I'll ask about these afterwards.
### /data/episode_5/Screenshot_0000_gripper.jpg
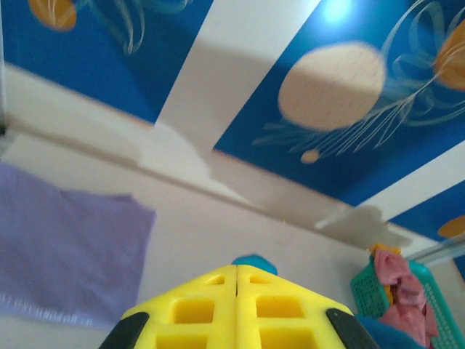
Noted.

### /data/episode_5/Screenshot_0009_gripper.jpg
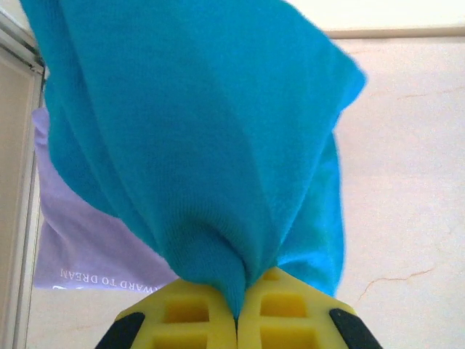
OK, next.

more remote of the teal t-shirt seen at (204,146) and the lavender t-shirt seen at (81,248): the lavender t-shirt
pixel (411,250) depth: 32.5 cm
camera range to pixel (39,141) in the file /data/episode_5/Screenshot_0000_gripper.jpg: 55.0 cm
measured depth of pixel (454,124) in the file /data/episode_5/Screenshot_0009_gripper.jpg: 34.3 cm
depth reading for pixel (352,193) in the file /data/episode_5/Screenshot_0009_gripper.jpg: 33.7 cm
